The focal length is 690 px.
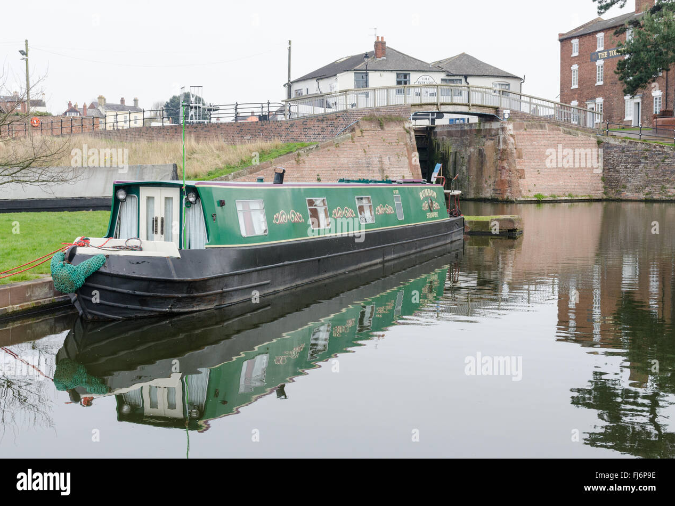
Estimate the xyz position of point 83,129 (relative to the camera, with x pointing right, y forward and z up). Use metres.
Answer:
(-15.49, 42.22, 7.53)

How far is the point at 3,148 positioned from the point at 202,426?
64.9 feet

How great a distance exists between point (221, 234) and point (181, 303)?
50.4 inches

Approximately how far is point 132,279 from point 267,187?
3330mm

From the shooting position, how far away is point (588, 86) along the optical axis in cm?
4785

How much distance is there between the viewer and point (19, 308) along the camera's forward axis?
936 centimetres

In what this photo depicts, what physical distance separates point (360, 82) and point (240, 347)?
137ft

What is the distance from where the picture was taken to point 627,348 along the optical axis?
8.42 metres

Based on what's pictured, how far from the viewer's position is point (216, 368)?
7806 millimetres

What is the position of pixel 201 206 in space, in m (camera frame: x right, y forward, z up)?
(-2.07, 10.48, 0.70)

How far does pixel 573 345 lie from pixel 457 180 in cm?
3056

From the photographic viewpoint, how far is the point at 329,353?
8508 mm

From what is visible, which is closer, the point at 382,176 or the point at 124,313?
the point at 124,313

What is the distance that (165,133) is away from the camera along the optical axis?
1252 inches

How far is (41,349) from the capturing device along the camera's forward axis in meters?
8.36

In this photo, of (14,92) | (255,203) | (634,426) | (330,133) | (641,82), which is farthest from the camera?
(641,82)

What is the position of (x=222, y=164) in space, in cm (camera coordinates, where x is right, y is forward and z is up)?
(-435, 2624, 337)

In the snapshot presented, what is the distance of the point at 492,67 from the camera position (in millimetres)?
52929

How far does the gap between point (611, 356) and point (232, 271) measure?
17.9ft

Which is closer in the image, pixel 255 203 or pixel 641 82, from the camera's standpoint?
pixel 255 203

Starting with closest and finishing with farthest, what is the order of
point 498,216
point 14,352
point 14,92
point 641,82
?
point 14,352 < point 14,92 < point 498,216 < point 641,82

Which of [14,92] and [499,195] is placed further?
[499,195]

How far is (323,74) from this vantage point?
5275 cm
